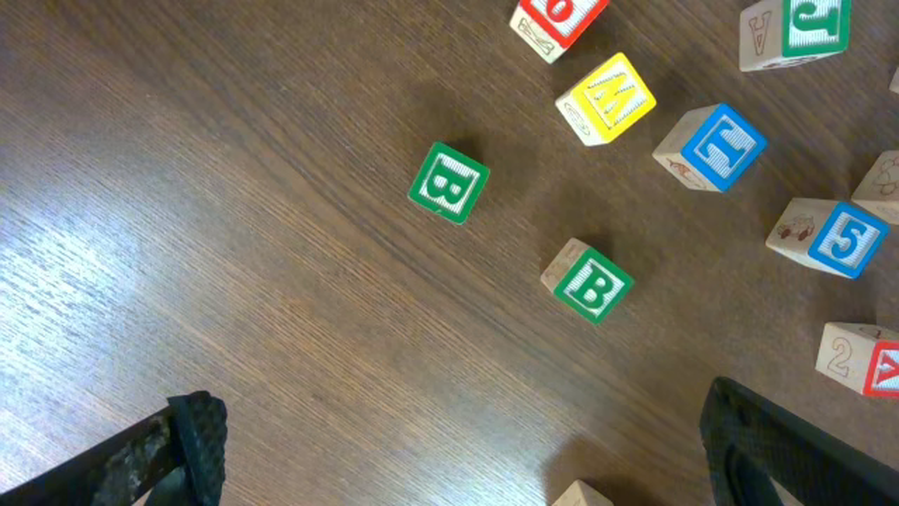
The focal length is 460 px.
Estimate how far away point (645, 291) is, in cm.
25.8
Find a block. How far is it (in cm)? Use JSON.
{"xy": [712, 145], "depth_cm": 21.3}
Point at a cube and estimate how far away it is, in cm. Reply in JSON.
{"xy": [829, 236], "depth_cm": 22.2}
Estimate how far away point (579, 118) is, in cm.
22.3
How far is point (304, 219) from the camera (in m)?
0.25
